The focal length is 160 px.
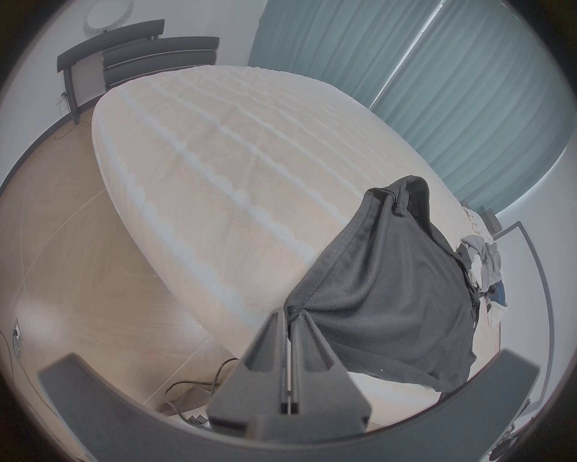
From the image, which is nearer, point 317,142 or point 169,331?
point 317,142

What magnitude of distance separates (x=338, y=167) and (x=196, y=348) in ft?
1.99

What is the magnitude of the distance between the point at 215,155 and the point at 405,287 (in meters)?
0.30

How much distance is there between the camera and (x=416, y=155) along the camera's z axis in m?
0.78

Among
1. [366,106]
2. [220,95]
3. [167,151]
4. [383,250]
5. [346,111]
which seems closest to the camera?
[167,151]

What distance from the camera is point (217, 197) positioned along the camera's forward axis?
14.7 cm

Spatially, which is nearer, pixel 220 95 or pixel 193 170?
pixel 193 170

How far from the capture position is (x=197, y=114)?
0.20m

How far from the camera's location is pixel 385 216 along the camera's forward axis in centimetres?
20.6

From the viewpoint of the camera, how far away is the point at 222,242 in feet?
0.43

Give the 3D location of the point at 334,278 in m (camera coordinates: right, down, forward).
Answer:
(0.044, 0.046, 0.142)

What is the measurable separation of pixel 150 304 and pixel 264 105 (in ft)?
2.05

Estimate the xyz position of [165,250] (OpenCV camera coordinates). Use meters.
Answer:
(-0.106, 0.017, 0.113)

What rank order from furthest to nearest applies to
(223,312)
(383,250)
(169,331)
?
1. (169,331)
2. (383,250)
3. (223,312)

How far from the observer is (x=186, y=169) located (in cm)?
14.8

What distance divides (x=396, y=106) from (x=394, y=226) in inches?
60.25

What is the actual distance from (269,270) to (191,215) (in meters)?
0.09

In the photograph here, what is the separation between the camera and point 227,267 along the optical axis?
0.12 metres

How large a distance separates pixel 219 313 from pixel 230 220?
0.08 m

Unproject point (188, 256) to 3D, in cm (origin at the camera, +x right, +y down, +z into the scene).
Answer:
(-8.3, 2.1, 11.6)

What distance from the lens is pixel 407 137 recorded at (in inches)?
42.29

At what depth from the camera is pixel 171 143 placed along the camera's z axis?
0.15 m

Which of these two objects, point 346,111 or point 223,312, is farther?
point 346,111
